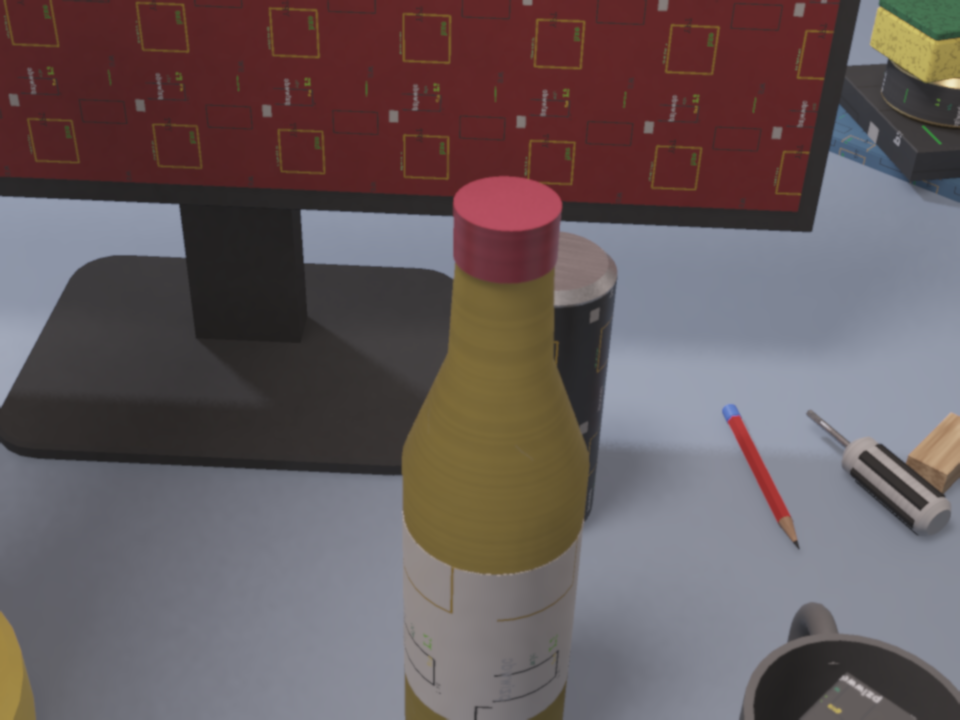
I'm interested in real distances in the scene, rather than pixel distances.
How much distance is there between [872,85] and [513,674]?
0.61m

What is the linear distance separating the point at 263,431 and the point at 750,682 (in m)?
0.29

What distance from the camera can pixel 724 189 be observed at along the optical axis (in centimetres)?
60.4

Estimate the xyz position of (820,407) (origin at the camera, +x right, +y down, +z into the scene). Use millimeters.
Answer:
(174, 24, 664)

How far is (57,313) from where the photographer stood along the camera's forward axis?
0.69m

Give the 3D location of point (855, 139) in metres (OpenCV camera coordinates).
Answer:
(0.255, -0.150, 0.882)

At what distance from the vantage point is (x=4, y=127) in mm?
599

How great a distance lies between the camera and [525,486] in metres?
0.39

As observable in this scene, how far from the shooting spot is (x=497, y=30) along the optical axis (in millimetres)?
562

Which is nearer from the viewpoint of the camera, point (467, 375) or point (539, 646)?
point (467, 375)

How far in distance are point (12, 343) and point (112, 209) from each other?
143 millimetres

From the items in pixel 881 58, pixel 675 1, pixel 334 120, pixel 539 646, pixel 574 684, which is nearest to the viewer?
pixel 539 646

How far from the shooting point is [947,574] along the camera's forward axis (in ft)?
1.88

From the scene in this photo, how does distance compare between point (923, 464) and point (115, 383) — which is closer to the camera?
point (923, 464)

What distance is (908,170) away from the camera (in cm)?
83.6

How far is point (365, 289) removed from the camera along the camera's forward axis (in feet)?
2.37

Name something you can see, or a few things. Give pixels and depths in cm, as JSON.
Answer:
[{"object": "screwdriver", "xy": [891, 482], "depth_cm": 59.1}, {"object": "bottle", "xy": [494, 478], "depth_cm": 38.8}]

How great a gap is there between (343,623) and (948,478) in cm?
28.8
